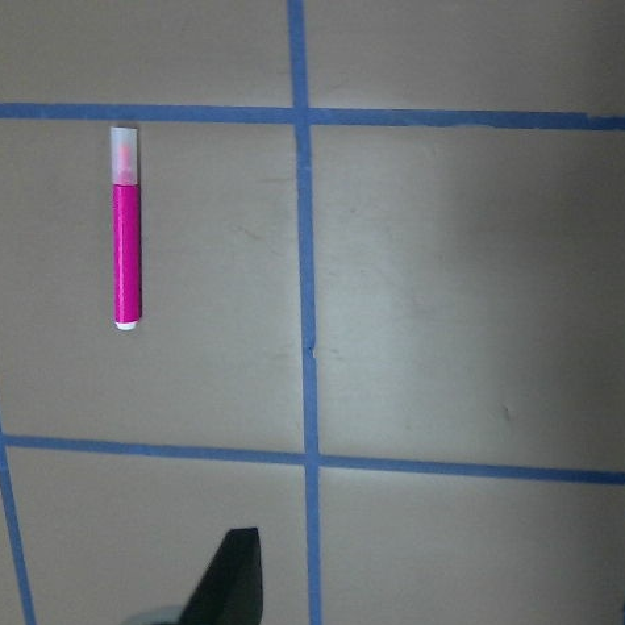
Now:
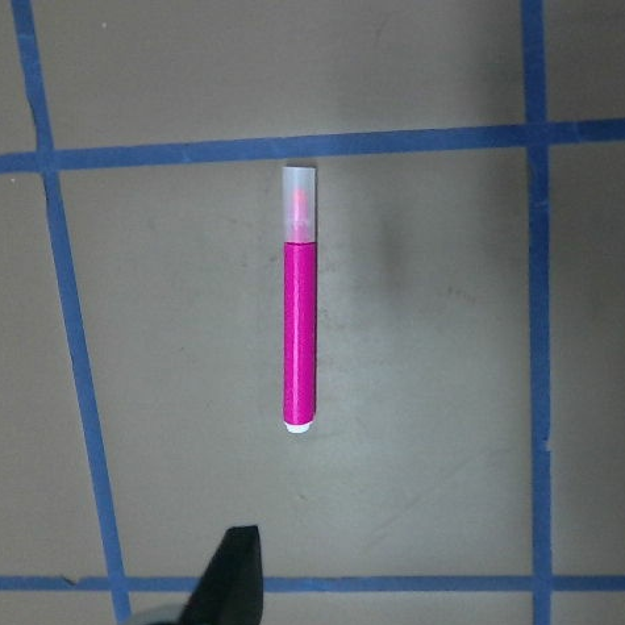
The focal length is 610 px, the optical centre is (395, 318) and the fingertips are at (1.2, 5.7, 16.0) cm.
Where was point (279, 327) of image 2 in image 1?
[110, 248]
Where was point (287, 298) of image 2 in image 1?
[115, 226]
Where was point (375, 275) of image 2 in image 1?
[184, 213]
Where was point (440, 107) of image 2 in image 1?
[229, 90]
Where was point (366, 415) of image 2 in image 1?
[180, 319]
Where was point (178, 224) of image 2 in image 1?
[36, 165]
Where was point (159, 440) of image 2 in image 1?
[24, 329]
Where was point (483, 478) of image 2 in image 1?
[267, 373]
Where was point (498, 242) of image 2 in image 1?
[274, 195]
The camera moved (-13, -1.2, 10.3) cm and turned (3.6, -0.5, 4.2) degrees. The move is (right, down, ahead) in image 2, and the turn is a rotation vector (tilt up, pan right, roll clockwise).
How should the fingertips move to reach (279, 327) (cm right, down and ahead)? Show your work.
Same point in image 1: (110, 248)
Lens distortion: small
Corrected for the turn = (110, 248) rotated by (-3.6, 0.5, -4.2) degrees = (115, 307)
Disparity in x = 115 - 279 = -164 px
Pixels from centre = 115 - 395 = -280 px
Depth = (focal length · move right - pixels from centre · move ahead) / disparity = (610 · (-13) - (-280) · 10.3) / (-164) = (-7930 - (-2884)) / (-164) = -5046 / (-164) = 30.8 cm
Right of the camera = (x - centre x) · depth / focal length = (279 - 395) · 30.8 / 610 = -5.9 cm
Down from the camera = (y - centre y) · depth / focal length = (327 - 318) · 30.8 / 610 = 0.5 cm
From the fingertips = (right, down, depth) - fingertips = (-5.9, 0.5, 30.8) - (1.2, 5.7, 16.0) = (-7.1, -5.2, 14.8) cm
If I closed now, would that point be between the fingertips? no
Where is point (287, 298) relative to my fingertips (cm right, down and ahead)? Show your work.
Same point in image 1: (115, 226)
Lens distortion: small
Corrected for the turn = (115, 226) rotated by (-3.6, 0.5, -4.2) degrees = (119, 285)
Disparity in x = 119 - 287 = -168 px
Pixels from centre = 119 - 395 = -276 px
Depth = (focal length · move right - pixels from centre · move ahead) / disparity = (610 · (-13) - (-276) · 10.3) / (-168) = (-7930 - (-2842.8)) / (-168) = -5087.2 / (-168) = 30.3 cm
Right of the camera = (x - centre x) · depth / focal length = (287 - 395) · 30.3 / 610 = -5.4 cm
Down from the camera = (y - centre y) · depth / focal length = (298 - 318) · 30.3 / 610 = -1.0 cm
From the fingertips = (right, down, depth) - fingertips = (-5.4, -1.0, 30.3) - (1.2, 5.7, 16.0) = (-6.6, -6.7, 14.3) cm
If I closed now, would that point be between the fingertips? no
